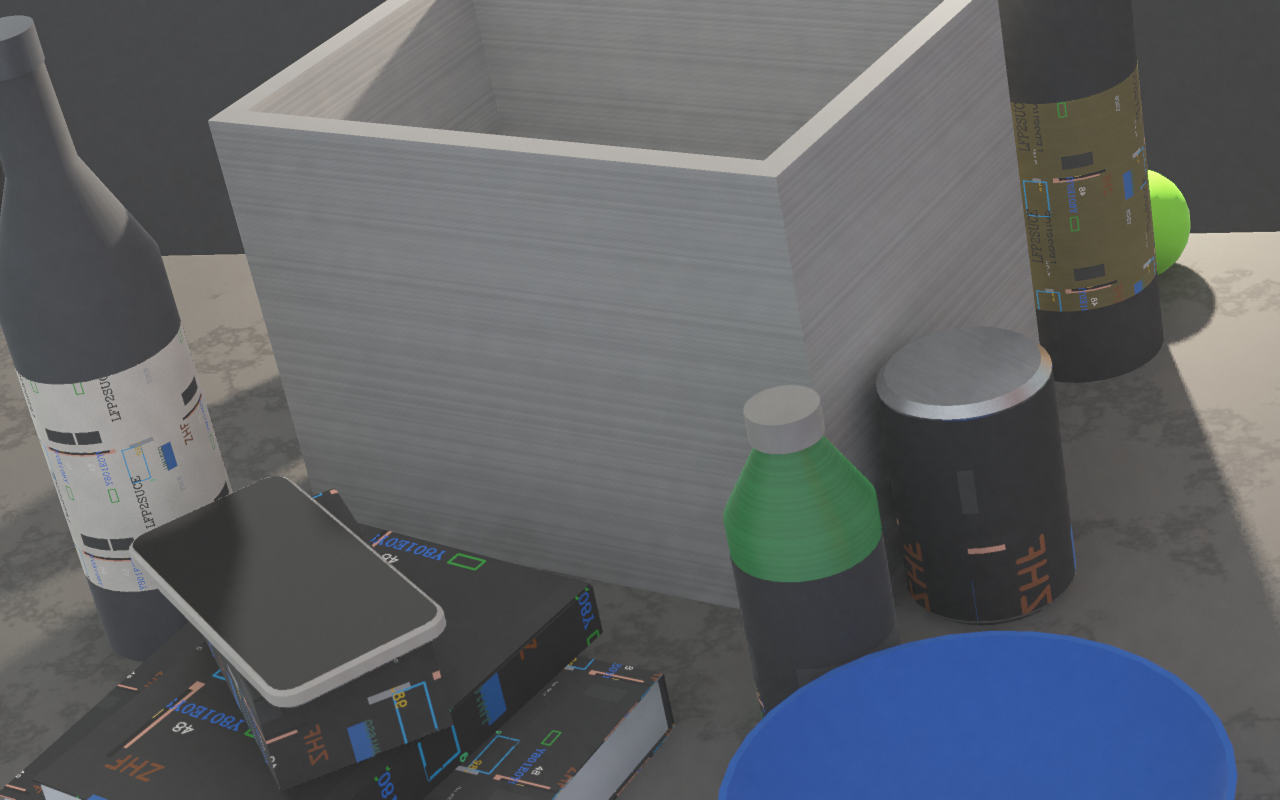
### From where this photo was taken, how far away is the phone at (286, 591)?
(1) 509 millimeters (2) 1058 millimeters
(2)

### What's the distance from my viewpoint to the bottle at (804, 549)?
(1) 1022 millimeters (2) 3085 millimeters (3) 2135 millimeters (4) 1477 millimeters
(1)

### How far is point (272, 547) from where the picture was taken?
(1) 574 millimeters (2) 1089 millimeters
(2)

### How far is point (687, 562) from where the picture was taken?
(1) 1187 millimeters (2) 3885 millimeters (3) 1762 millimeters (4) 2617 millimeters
(1)

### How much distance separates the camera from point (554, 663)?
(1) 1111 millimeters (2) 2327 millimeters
(1)

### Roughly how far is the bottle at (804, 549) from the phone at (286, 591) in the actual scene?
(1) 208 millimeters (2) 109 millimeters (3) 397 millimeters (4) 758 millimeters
(1)

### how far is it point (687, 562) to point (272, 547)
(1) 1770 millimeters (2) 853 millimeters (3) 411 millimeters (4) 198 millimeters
(4)

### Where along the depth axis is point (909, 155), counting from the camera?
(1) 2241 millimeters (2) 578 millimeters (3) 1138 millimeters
(3)

